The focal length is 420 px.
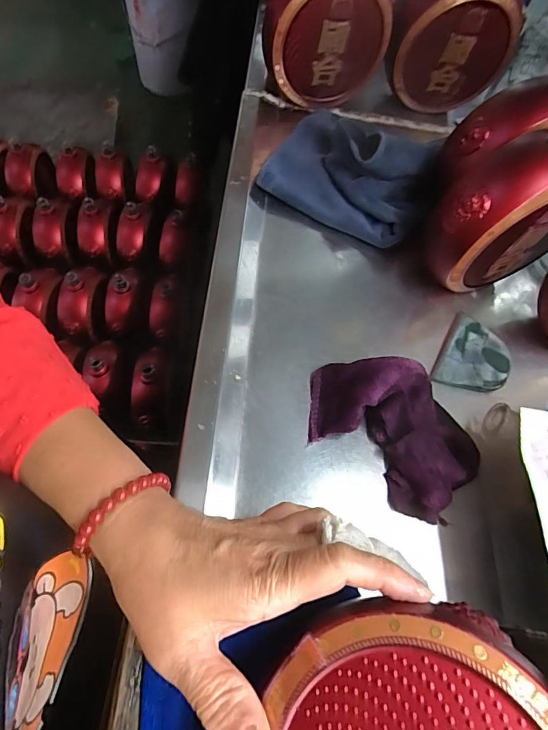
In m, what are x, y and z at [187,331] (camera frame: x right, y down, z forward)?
(-0.148, -0.055, 0.693)

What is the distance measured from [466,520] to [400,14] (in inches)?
20.76

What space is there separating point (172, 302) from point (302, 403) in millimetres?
429

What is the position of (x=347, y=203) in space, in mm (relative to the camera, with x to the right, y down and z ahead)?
(75, -169, 451)

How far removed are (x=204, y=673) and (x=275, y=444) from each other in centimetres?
17.6

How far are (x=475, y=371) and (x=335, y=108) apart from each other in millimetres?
377

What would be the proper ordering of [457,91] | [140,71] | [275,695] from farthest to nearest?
1. [140,71]
2. [457,91]
3. [275,695]

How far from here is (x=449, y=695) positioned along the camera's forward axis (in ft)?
0.531

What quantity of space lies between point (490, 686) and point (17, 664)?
0.222m

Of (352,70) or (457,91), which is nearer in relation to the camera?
(352,70)

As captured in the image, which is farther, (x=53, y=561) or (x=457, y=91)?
(x=457, y=91)

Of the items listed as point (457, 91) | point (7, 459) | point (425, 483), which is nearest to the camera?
point (7, 459)

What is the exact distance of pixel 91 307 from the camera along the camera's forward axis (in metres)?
0.717

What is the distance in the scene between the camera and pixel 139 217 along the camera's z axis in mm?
794

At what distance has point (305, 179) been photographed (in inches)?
18.21

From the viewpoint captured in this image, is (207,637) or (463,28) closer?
(207,637)

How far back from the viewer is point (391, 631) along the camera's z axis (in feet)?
0.573

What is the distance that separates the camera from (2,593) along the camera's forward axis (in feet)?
0.623

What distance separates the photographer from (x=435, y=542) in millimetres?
311

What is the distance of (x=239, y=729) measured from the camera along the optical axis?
0.523 feet

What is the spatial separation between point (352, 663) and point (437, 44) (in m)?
0.605

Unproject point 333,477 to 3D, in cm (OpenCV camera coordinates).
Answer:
(4.5, 8.8, 32.3)

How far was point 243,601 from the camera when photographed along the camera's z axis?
18.2 centimetres
